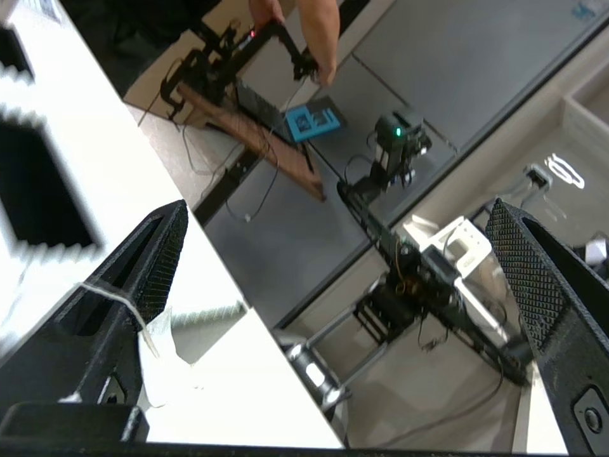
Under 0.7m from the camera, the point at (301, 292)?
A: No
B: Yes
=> A
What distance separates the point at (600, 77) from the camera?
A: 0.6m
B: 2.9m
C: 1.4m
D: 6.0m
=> C
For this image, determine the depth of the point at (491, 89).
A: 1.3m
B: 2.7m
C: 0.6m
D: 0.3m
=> A
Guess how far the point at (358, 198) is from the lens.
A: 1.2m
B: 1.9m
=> A
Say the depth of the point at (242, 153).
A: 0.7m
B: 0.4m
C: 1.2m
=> C
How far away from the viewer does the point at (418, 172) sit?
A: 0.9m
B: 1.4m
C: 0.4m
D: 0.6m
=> B
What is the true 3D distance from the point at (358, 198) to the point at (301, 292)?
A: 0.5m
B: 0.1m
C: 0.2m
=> A
